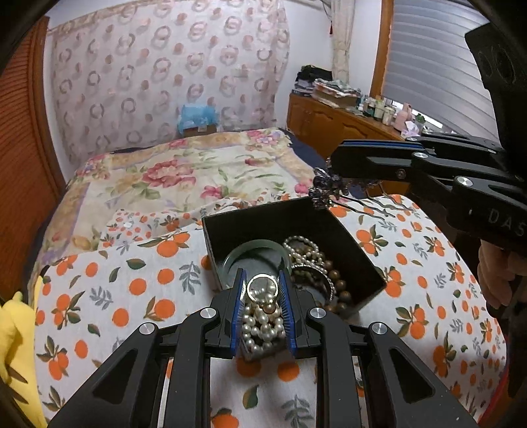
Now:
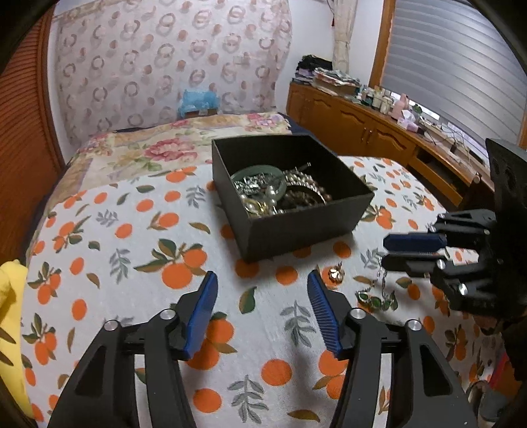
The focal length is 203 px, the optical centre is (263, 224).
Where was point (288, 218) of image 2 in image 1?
hidden
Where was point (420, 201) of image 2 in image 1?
[431, 247]
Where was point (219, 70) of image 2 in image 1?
[218, 83]
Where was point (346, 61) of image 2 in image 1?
[346, 70]
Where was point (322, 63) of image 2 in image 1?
[322, 73]
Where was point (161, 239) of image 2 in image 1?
hidden
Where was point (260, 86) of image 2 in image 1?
[259, 100]
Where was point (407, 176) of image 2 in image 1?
[418, 215]
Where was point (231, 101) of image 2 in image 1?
[231, 115]
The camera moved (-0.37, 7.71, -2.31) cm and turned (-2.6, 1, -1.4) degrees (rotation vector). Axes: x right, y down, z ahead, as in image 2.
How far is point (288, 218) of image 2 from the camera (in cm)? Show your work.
Same point in image 1: hidden, so can't triangulate
Estimated depth ≈ 14.3 cm
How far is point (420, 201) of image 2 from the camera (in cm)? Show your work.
Same point in image 1: (431, 247)
Lens distortion: too large to triangulate
Estimated depth ≈ 29.0 cm
